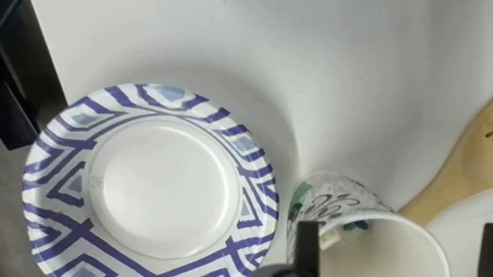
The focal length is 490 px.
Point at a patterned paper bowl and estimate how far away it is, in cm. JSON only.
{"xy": [163, 188], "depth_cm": 33.0}
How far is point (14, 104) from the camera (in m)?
1.109
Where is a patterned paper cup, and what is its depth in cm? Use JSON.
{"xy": [378, 271], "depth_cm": 33.4}
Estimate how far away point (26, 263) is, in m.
1.307
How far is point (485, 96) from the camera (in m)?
0.353
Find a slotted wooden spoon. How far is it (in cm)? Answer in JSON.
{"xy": [479, 154], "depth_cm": 36.5}
